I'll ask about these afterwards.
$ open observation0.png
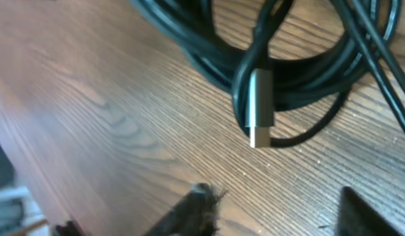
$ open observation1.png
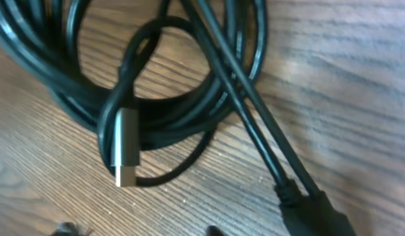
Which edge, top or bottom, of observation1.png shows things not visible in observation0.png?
top

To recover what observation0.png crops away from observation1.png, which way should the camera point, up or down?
up

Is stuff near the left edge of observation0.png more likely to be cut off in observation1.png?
yes

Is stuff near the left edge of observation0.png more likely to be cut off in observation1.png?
yes

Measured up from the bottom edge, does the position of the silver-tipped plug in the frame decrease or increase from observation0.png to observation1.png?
decrease

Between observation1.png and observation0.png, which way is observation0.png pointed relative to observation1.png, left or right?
left

